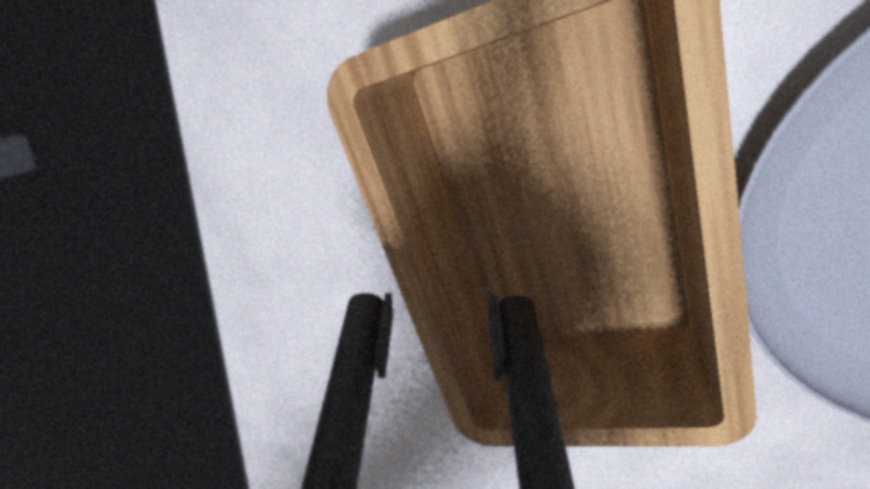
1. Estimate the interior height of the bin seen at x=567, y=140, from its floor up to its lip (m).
0.054 meters
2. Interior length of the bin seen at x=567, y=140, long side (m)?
0.130 meters
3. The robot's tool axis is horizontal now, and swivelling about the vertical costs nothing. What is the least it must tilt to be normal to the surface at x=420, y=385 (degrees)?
90 deg
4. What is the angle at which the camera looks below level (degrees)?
59 deg
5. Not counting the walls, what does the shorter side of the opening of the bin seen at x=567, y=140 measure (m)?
0.083 meters
